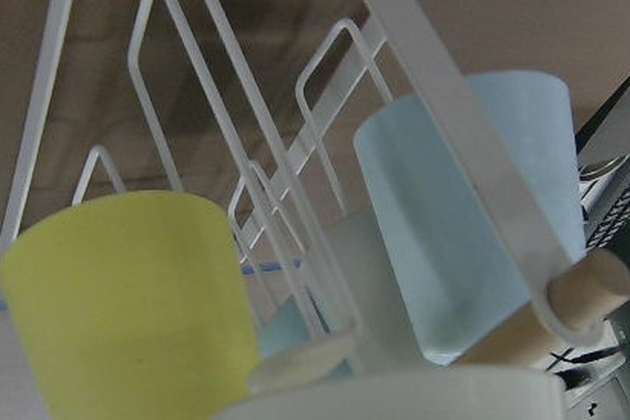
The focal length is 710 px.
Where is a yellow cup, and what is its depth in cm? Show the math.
Pixel: (123, 288)
Edge pixels: (38, 388), (250, 321)
Size in pixels = sqrt((250 - 38)^2 + (388 - 321)^2) = 222 px
True size ≈ 6.4 cm
Distance from the camera = focal length * true size / size in pixels = 710 * 6.4 / 222 = 20.5 cm
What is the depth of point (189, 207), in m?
0.210
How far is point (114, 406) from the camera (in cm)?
18.9
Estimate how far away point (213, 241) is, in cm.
21.3
